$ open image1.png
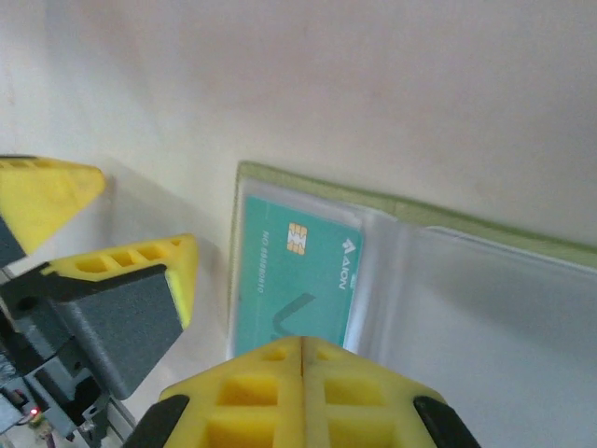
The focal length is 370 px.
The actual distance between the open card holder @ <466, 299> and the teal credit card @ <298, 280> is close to 6.1 cm.
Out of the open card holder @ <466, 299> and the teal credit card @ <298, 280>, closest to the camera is the open card holder.
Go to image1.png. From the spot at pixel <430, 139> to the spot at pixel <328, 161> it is 3.8 cm.
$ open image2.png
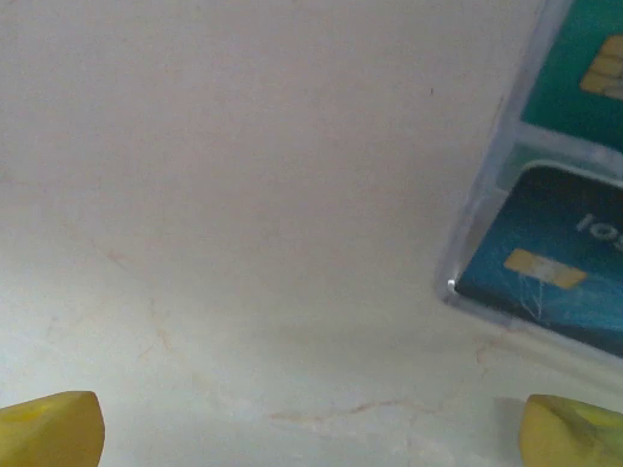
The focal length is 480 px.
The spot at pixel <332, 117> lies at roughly 11.1 cm from the camera.
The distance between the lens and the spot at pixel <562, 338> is 9.9 cm.
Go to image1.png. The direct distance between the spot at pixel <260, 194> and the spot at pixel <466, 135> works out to 8.1 cm.
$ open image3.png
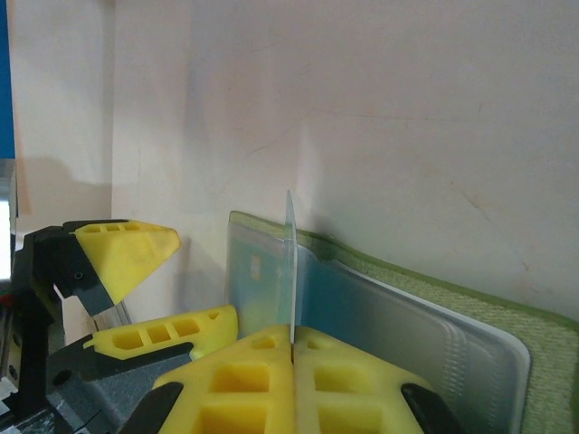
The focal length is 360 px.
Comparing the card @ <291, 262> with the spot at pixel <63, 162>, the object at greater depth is the spot at pixel <63, 162>.
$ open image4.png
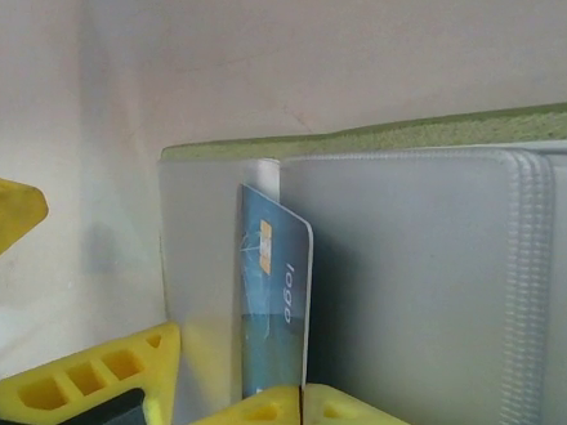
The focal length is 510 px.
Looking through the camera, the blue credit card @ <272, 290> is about 12.0 cm away.
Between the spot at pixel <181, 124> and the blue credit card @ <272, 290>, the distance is 8.1 cm.
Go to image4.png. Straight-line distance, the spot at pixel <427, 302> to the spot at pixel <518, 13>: 5.0 cm.
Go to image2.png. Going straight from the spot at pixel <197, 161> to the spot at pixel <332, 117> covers 3.7 cm.
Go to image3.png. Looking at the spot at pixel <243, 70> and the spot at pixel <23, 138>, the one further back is the spot at pixel <23, 138>.
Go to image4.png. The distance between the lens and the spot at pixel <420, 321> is 9.1 cm.
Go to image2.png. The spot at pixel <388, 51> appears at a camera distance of 10.6 cm.
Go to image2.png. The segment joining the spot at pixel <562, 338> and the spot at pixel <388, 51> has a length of 7.2 cm.
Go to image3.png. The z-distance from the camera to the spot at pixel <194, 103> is 24.1 cm.
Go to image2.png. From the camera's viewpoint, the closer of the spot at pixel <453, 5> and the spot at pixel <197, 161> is the spot at pixel <453, 5>.
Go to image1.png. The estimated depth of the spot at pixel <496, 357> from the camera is 11.3 cm.
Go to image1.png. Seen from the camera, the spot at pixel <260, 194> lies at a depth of 15.4 cm.
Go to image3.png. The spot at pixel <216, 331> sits 15.4 cm from the camera.
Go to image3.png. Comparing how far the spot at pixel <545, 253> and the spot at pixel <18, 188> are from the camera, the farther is the spot at pixel <18, 188>.
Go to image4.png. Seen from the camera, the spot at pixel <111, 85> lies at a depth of 23.1 cm.
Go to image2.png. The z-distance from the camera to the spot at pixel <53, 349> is 14.2 cm.
